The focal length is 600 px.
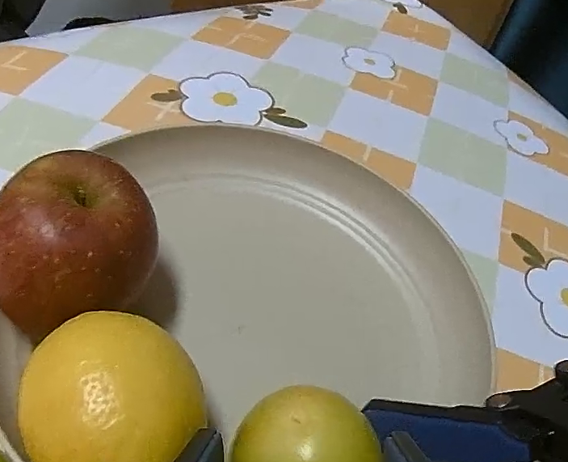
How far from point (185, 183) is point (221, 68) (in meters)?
0.12

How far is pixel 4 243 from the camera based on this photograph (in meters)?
0.17

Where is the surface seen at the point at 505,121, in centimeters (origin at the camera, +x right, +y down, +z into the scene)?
(15.2, -7.8, 39.6)

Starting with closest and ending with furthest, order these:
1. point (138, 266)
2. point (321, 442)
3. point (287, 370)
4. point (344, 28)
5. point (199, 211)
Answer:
point (321, 442) → point (138, 266) → point (287, 370) → point (199, 211) → point (344, 28)

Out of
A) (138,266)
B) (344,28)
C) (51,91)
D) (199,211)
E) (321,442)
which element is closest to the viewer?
(321,442)

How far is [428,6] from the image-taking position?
0.54 m

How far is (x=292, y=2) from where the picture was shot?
0.46 metres

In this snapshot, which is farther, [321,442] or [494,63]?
[494,63]

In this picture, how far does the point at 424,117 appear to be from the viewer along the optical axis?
37.2 centimetres

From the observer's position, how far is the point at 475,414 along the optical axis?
0.16 meters

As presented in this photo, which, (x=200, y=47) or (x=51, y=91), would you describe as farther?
(x=200, y=47)

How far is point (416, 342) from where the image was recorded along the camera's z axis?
9.25 inches

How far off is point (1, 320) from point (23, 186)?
0.159ft

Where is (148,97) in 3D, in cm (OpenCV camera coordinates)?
(-7.5, -7.5, 32.7)

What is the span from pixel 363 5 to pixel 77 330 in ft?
1.34

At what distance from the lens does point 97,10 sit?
1.11 meters

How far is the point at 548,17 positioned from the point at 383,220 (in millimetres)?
395

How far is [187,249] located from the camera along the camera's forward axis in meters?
0.25

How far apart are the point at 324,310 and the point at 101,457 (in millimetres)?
123

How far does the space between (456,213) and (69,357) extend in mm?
225

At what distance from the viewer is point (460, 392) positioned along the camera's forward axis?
0.21 metres

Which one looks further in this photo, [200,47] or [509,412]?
[200,47]

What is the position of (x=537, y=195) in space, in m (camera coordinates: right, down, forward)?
(0.153, -0.024, 0.344)
